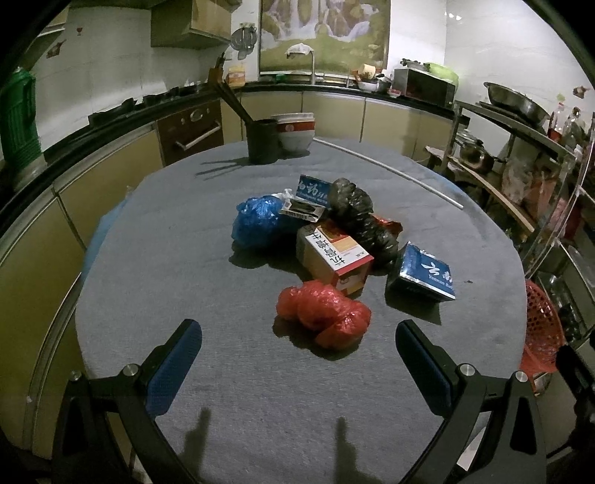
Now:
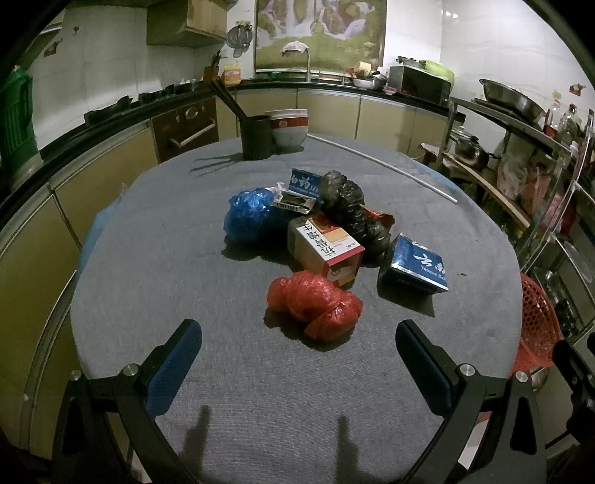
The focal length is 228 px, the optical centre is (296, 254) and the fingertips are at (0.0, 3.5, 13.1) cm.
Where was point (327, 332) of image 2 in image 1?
[338, 342]
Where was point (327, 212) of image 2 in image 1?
[336, 220]
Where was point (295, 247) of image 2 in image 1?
[304, 256]
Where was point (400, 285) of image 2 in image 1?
[408, 293]
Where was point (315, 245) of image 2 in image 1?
[324, 254]
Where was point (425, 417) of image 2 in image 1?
[433, 424]
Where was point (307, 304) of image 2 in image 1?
[318, 314]
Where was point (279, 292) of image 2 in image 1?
[289, 302]
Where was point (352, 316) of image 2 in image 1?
[361, 326]
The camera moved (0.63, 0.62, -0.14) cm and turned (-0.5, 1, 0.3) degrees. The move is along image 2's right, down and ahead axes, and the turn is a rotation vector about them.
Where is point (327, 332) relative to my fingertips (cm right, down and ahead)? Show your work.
Same point in image 1: (338, 342)
Lens distortion: small
Corrected for the turn = (338, 342) rotated by (0.5, -1, -0.3) degrees = (334, 339)
Parallax in x = 334 − 327 = 7 px, too small to triangulate
Depth ≈ 18.6 cm
Right of the camera ≈ 2.7 cm
Down from the camera ≈ 6.6 cm
Offset = (right, down, depth) − fingertips = (2.7, 6.6, 18.6) − (0.0, 3.5, 13.1) = (2.7, 3.1, 5.5) cm
Would the fingertips close on that exact spot? no
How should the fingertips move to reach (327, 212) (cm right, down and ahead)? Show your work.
Same point in image 1: (336, 220)
Lens distortion: small
Corrected for the turn = (336, 220) rotated by (0.5, -1, -0.3) degrees = (332, 218)
Parallax in y = 218 − 212 = 6 px, too small to triangulate
Depth ≈ 25.7 cm
Right of the camera ≈ 3.6 cm
Down from the camera ≈ -4.9 cm
Offset = (right, down, depth) − fingertips = (3.6, -4.9, 25.7) − (0.0, 3.5, 13.1) = (3.6, -8.4, 12.6) cm
Would the fingertips close on that exact spot? no
